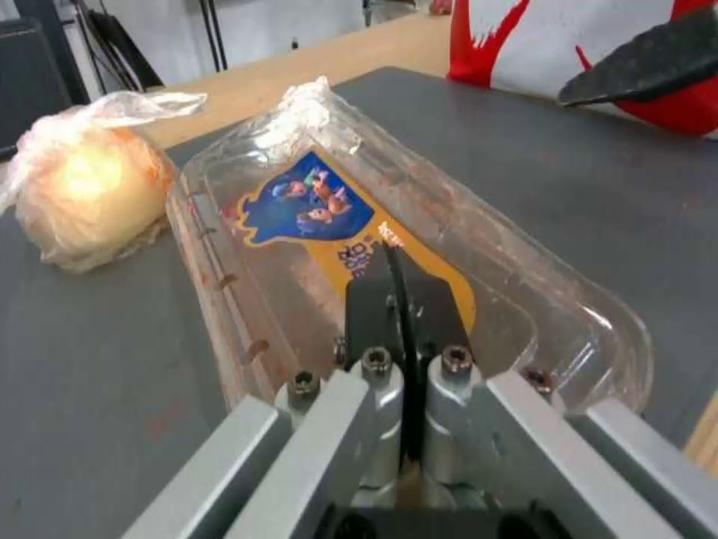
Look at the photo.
- the surface at 203,489 or the surface at 571,324 nearer camera: surface at 203,489
- the surface at 369,49 or the surface at 167,270 in front: surface at 167,270
- measured depth of the surface at 541,267 (cm): 17.9
- camera-to-surface at 431,437 distance (cm): 9.8
- camera range to the surface at 701,273 (cm): 16.3
